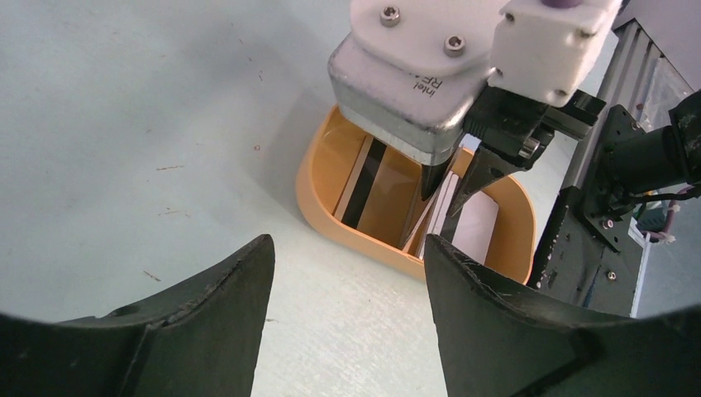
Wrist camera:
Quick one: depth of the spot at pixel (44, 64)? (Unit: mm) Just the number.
209
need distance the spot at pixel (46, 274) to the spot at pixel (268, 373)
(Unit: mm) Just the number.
132
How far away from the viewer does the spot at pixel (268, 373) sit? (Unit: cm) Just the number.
21.7
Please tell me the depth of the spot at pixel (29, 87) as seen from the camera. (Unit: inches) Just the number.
8.0
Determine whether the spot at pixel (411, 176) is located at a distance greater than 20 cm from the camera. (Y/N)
Y.
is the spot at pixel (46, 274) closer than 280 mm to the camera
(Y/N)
Y.
